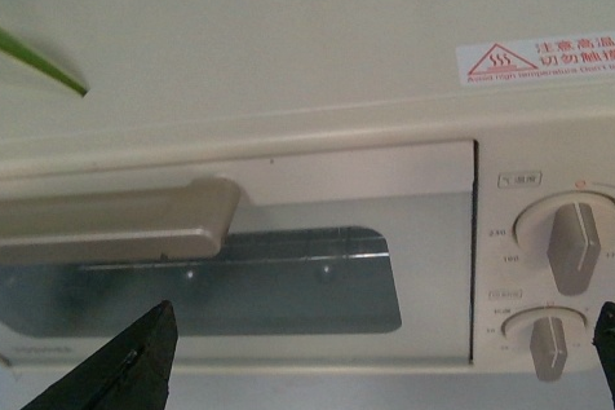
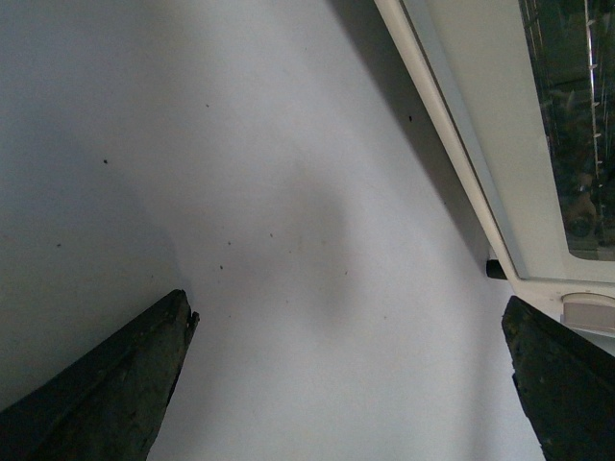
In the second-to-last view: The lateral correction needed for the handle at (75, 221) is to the left.
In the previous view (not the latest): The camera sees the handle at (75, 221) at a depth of 16.8 cm.
